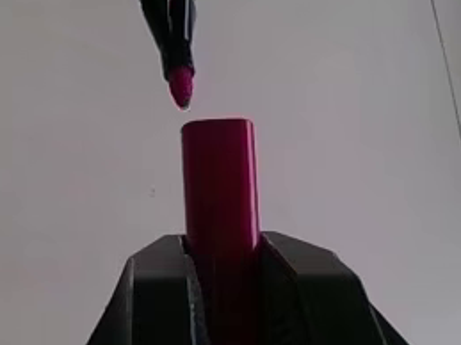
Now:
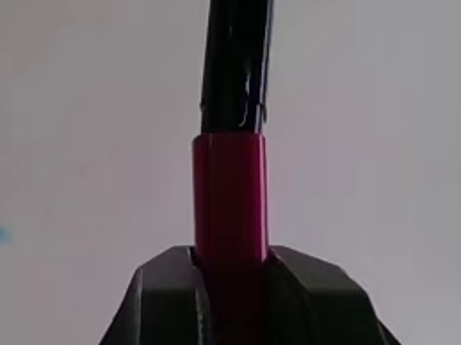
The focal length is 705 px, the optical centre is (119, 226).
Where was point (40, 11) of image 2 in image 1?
out of view
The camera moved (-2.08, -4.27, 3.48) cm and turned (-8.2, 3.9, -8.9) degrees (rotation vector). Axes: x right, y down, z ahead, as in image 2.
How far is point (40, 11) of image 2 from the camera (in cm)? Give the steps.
In image 1: out of view, so can't triangulate
Depth by eye ≈ 14.6 cm
